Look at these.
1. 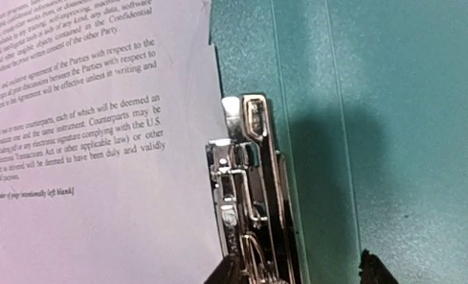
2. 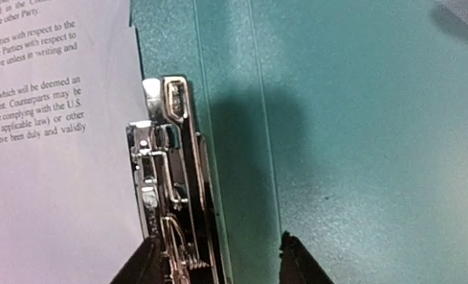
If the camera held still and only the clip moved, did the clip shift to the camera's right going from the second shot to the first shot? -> yes
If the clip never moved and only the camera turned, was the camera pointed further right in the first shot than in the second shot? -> no
